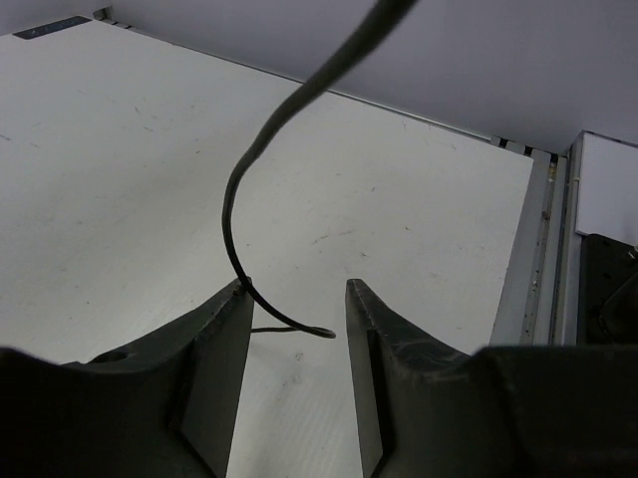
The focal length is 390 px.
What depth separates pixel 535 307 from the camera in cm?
30.3

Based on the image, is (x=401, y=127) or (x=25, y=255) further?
(x=401, y=127)

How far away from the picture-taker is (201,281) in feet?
0.922

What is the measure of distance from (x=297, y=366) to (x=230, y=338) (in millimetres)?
165

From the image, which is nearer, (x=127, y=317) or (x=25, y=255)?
(x=127, y=317)

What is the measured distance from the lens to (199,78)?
49.3 cm

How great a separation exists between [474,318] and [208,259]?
0.198 m

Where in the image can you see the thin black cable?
[231, 199]

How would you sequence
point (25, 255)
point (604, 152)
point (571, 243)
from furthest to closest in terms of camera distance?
point (604, 152), point (571, 243), point (25, 255)

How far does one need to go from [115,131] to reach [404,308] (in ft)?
1.096

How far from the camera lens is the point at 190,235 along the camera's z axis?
1.019ft

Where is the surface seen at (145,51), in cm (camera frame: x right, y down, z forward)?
(-23.0, -26.5, 53.6)

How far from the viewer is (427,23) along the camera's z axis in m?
0.453

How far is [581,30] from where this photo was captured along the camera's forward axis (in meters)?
0.398

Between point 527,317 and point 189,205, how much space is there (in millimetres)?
284

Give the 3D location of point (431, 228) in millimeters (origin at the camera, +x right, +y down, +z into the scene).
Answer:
(103, -12, 337)

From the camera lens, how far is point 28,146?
1.219 ft

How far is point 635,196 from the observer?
38.7 cm
